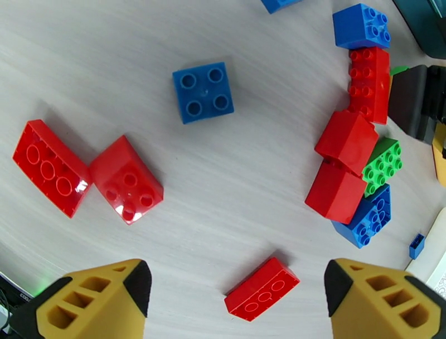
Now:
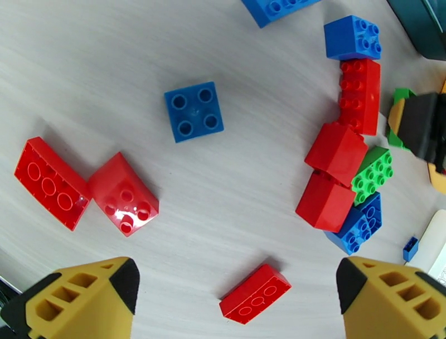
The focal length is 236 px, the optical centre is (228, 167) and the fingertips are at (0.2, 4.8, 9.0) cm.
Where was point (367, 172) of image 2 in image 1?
[377, 162]
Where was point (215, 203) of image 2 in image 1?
[222, 191]
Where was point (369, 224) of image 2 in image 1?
[379, 216]
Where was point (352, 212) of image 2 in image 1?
[363, 203]
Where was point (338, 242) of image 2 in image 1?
[348, 234]
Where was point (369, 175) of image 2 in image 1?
[379, 165]
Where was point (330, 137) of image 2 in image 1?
[340, 124]
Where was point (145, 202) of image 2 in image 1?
[149, 188]
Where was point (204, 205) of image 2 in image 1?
[211, 193]
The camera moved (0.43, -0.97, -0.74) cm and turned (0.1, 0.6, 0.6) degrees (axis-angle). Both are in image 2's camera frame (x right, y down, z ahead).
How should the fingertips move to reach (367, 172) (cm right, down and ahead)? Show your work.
Match in image 1: (377, 162)
Lens distortion: too large to triangulate
Depth by eye ≈ 19.1 cm
Right of the camera ≈ 13.0 cm
Down from the camera ≈ 0.4 cm
Offset = (right, down, depth) − fingertips = (13.0, 0.4, 19.1) − (0.2, 4.8, 9.0) = (12.8, -4.4, 10.1) cm
Would closing now pinch that exact spot? no
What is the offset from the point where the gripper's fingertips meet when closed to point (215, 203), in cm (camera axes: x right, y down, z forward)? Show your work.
Match in image 1: (222, 191)
Lens distortion: small
Without the rotation = (222, 191) rotated by (-0.1, -0.6, -0.6) degrees = (220, 191)
Parallax in y = 191 − 203 = -12 px
Pixels from centre = 191 − 167 = 24 px
Depth = (focal length × move down − pixels from centre × move ahead) / parallax = (236 × (-0.97) − 24 × (-0.74)) / (-12) = (-228.92 − (-17.76)) / (-12) = -211.16 / (-12) = 17.6 cm
Right of the camera = (x − centre x) × depth / focal length = (215 − 228) × 17.6 / 236 = -1.0 cm
Down from the camera = (y − centre y) × depth / focal length = (203 − 167) × 17.6 / 236 = 2.7 cm
Offset = (right, down, depth) − fingertips = (-1.0, 2.7, 17.6) − (0.2, 4.8, 9.0) = (-1.2, -2.1, 8.6) cm
Would closing now pinch that exact spot? no
